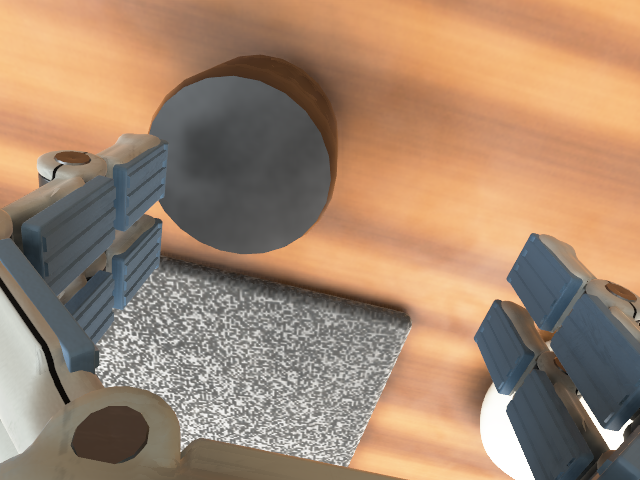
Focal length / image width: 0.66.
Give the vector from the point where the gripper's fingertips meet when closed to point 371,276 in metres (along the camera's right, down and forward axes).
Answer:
(0.022, 0.016, 0.080)

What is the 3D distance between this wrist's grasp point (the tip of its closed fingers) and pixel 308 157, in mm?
33

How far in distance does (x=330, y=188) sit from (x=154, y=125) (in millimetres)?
64

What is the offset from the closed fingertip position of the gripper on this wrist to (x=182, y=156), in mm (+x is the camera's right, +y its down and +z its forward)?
(-54, -32, 2)

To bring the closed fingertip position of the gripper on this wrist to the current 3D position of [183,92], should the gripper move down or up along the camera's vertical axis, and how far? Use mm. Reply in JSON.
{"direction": "up", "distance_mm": 51}

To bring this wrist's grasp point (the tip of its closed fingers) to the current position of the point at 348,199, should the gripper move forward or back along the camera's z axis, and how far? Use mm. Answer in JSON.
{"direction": "forward", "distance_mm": 60}

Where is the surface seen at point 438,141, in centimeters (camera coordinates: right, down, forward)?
(5.3, -4.4, 19.3)

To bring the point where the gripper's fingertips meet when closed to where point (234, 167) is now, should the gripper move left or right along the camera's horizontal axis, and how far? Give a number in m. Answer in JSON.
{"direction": "left", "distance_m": 0.036}

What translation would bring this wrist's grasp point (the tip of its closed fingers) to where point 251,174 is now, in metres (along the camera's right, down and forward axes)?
(-0.030, -0.026, 0.003)

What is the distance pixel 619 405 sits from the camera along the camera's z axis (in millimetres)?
94

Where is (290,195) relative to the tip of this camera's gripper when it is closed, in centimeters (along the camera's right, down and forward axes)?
(-1.7, -1.9, 0.6)

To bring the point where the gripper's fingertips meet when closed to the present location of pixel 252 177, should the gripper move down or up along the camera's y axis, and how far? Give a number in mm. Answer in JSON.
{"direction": "up", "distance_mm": 25}

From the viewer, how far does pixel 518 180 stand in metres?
0.200

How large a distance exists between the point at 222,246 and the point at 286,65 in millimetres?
76

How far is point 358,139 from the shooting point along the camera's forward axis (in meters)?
0.195

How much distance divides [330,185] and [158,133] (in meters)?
0.062

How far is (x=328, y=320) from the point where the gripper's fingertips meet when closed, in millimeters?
90

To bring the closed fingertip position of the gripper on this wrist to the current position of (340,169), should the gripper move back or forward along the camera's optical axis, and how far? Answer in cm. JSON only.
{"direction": "forward", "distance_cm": 5.3}

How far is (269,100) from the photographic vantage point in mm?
140

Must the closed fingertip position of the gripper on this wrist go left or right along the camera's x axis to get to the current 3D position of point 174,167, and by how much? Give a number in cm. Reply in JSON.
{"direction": "left", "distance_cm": 5.8}
